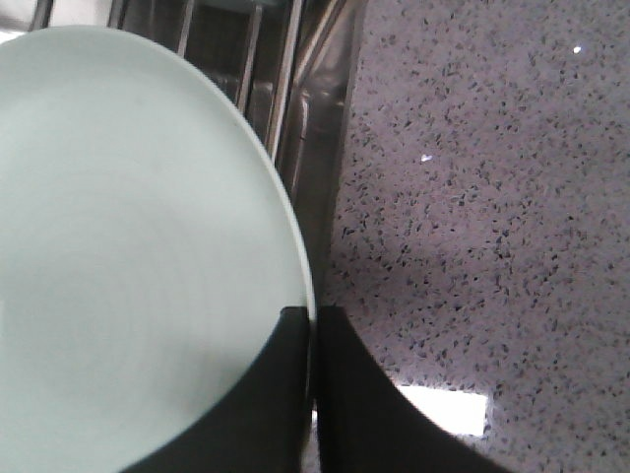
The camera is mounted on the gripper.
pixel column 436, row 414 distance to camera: 19.5cm.
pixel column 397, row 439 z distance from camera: 6.5cm.
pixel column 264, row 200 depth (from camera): 14.3cm.
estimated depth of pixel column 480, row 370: 19.9cm.
